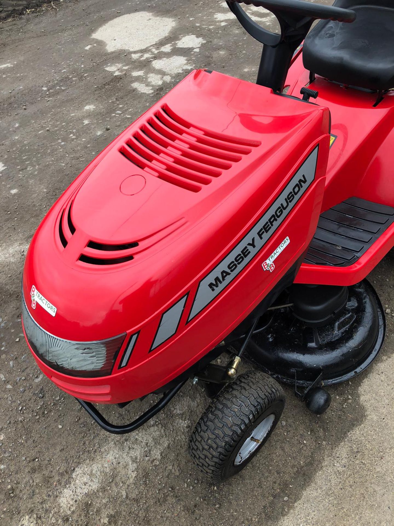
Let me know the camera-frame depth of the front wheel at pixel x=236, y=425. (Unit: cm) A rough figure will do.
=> Around 161 cm.
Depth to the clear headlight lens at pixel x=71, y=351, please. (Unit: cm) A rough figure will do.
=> 140 cm.
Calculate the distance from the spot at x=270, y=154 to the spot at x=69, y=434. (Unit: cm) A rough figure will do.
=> I get 112 cm.
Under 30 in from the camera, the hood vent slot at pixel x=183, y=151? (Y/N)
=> N
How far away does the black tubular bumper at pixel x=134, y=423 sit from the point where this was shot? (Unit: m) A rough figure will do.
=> Maybe 1.58 m.
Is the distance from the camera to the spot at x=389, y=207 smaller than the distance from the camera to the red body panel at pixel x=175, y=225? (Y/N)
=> N
